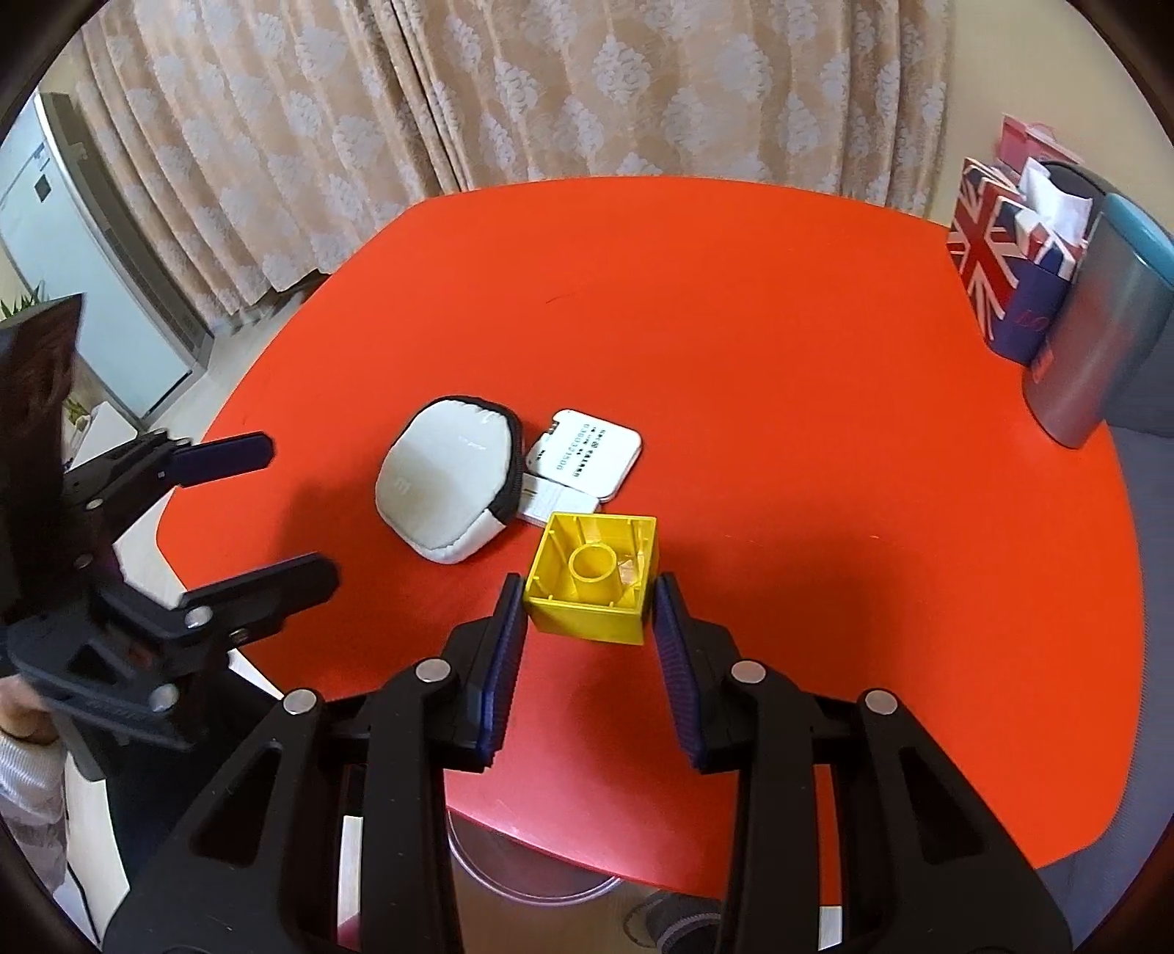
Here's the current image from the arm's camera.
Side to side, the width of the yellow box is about 32 mm.
